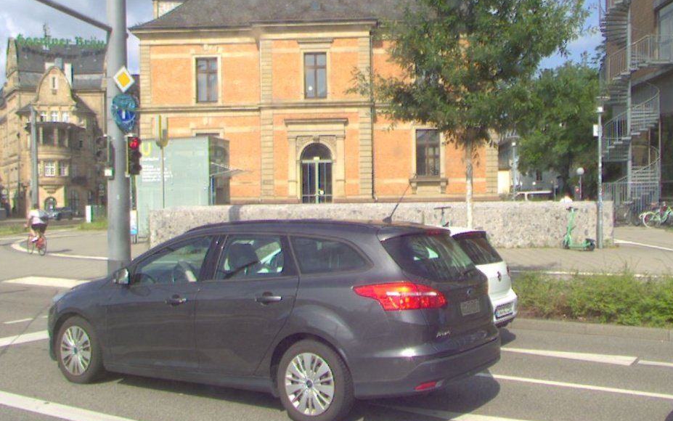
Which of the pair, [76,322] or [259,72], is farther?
[259,72]

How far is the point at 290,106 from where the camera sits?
128 ft

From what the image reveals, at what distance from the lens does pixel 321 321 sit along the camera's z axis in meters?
5.12

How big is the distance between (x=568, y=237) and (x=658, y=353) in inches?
495

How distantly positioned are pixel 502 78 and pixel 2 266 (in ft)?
51.1

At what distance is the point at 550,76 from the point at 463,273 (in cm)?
559

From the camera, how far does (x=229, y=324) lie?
557 centimetres

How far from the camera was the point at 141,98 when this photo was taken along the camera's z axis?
4021 cm

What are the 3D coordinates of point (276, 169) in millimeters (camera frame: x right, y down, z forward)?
(-3263, -2153, 39219)

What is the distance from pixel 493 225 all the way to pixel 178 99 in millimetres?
24213

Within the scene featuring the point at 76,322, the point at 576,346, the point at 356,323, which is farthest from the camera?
the point at 576,346

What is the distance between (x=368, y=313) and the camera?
16.3ft

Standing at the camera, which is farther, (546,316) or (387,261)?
(546,316)

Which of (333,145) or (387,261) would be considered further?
(333,145)

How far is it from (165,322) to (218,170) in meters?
26.3

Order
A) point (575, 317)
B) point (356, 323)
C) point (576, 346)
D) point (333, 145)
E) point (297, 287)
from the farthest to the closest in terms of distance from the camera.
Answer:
1. point (333, 145)
2. point (575, 317)
3. point (576, 346)
4. point (297, 287)
5. point (356, 323)

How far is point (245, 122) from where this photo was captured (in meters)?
40.0

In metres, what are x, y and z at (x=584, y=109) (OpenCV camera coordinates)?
(3.42, -1.32, 9.80)

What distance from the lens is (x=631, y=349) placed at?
8270mm

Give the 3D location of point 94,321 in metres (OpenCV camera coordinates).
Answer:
(-2.19, 0.96, 6.46)

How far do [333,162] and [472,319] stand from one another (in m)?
33.7

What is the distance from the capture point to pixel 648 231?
30.0 m

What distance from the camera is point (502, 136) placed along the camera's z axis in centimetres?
1183
